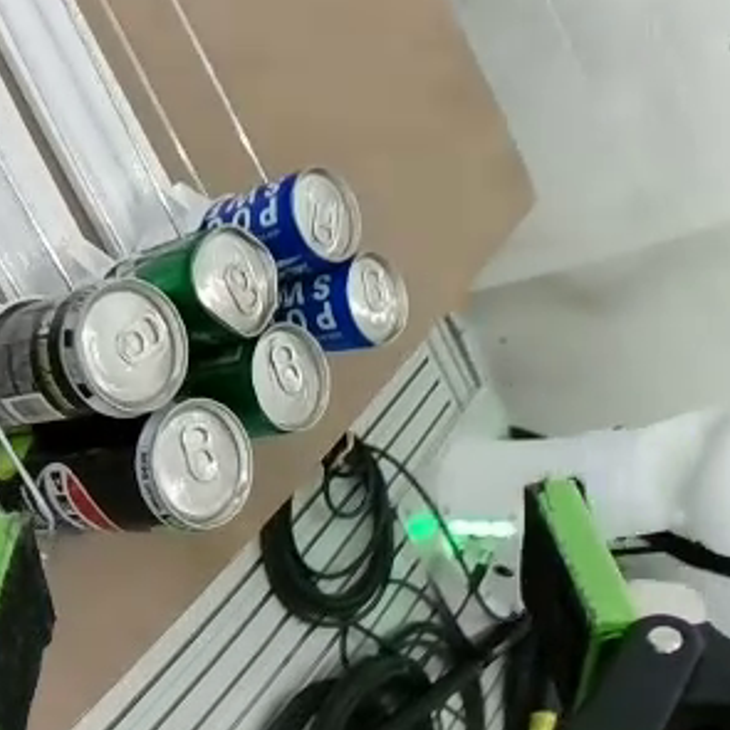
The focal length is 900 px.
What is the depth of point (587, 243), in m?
1.981
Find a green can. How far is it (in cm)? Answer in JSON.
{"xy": [214, 270], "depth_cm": 39.2}
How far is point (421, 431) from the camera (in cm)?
93.5
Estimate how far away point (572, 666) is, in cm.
10.7
